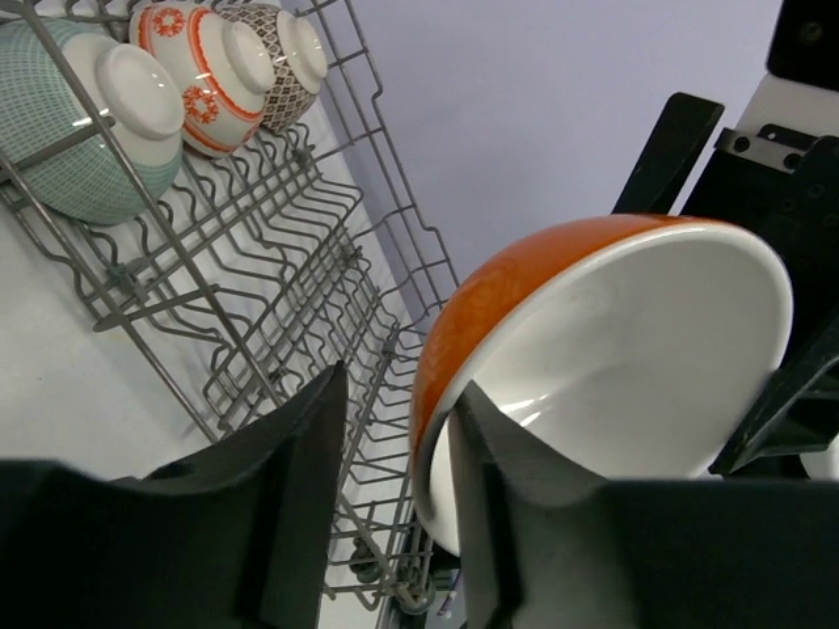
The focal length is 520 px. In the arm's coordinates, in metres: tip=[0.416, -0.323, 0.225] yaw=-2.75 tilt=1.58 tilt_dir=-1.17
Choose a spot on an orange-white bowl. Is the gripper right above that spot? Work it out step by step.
Orange-white bowl: at (624, 334)
Going straight down, the gripper lands: left of the image
Error right in the image: about 0.033 m
Error up in the image: about 0.019 m
Image right, in the arm's axes = (cos(yaw), sin(yaw)) = (cos(-2.75), sin(-2.75)) = (-0.924, -0.382)
Image up, in the arm's axes = (-sin(yaw), cos(yaw)) = (0.382, -0.924)
Move = error right * image right + error up * image up = 0.033 * (-0.924, -0.382) + 0.019 * (0.382, -0.924) = (-0.023, -0.030) m
Goal = tip + move = (0.416, -0.323) + (-0.023, -0.030) = (0.393, -0.353) m
Length of the move = sqrt((-0.023)^2 + (-0.030)^2) = 0.038 m
Lined up (within 0.02 m)? 0.038 >= 0.02, so no
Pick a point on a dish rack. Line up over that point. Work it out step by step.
Dish rack: at (290, 258)
Going straight down, the gripper lands: left of the image
Error right in the image: about 0.142 m
Error up in the image: about 0.276 m
Image right, in the arm's axes = (cos(yaw), sin(yaw)) = (cos(-2.75), sin(-2.75)) = (-0.924, -0.382)
Image up, in the arm's axes = (-sin(yaw), cos(yaw)) = (0.382, -0.924)
Move = error right * image right + error up * image up = 0.142 * (-0.924, -0.382) + 0.276 * (0.382, -0.924) = (-0.026, -0.309) m
Goal = tip + move = (0.416, -0.323) + (-0.026, -0.309) = (0.390, -0.632) m
Length of the move = sqrt((-0.026)^2 + (-0.309)^2) = 0.310 m
Already lined up (within 0.02 m)? 0.310 >= 0.02, so no
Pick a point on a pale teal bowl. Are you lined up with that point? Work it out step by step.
Pale teal bowl: at (83, 182)
Going straight down, the gripper lands: left of the image
Error right in the image: about -0.045 m (measured in the arm's xy plane; from this camera angle, the point appears right of the landing spot)
Error up in the image: about 0.137 m
Image right, in the arm's axes = (cos(yaw), sin(yaw)) = (cos(-2.75), sin(-2.75)) = (-0.924, -0.382)
Image up, in the arm's axes = (-sin(yaw), cos(yaw)) = (0.382, -0.924)
Move = error right * image right + error up * image up = -0.045 * (-0.924, -0.382) + 0.137 * (0.382, -0.924) = (0.094, -0.109) m
Goal = tip + move = (0.416, -0.323) + (0.094, -0.109) = (0.510, -0.432) m
Length of the move = sqrt(0.094^2 + (-0.109)^2) = 0.144 m
Lined up (within 0.02 m)? 0.144 >= 0.02, so no
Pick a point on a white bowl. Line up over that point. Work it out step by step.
White bowl: at (216, 59)
Going straight down, the gripper lands: left of the image
Error right in the image: about -0.032 m (measured in the arm's xy plane; from this camera angle, the point appears right of the landing spot)
Error up in the image: about 0.281 m
Image right, in the arm's axes = (cos(yaw), sin(yaw)) = (cos(-2.75), sin(-2.75)) = (-0.924, -0.382)
Image up, in the arm's axes = (-sin(yaw), cos(yaw)) = (0.382, -0.924)
Move = error right * image right + error up * image up = -0.032 * (-0.924, -0.382) + 0.281 * (0.382, -0.924) = (0.137, -0.247) m
Goal = tip + move = (0.416, -0.323) + (0.137, -0.247) = (0.553, -0.570) m
Length of the move = sqrt(0.137^2 + (-0.247)^2) = 0.282 m
Already lined up (within 0.02 m)? 0.282 >= 0.02, so no
